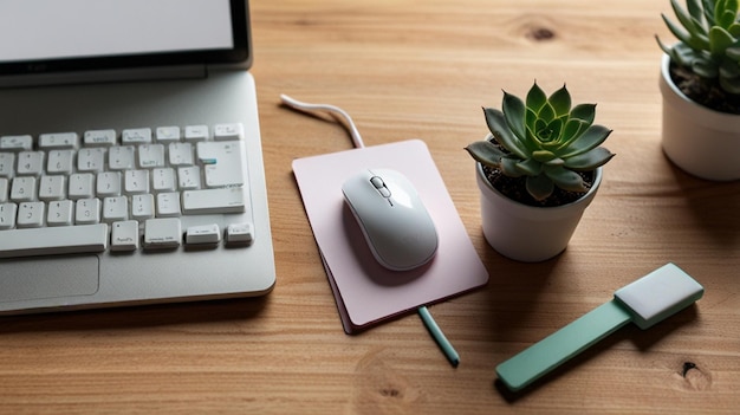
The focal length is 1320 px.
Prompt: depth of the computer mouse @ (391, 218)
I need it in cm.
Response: Roughly 95.5 cm

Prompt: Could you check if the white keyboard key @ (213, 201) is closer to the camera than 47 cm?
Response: No

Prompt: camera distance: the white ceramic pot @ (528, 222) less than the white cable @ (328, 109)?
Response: Yes

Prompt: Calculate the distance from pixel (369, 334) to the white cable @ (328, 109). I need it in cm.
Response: Roughly 22.9 cm

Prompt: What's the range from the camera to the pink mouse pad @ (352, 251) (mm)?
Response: Roughly 982 mm

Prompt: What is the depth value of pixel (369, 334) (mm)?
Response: Roughly 943 mm

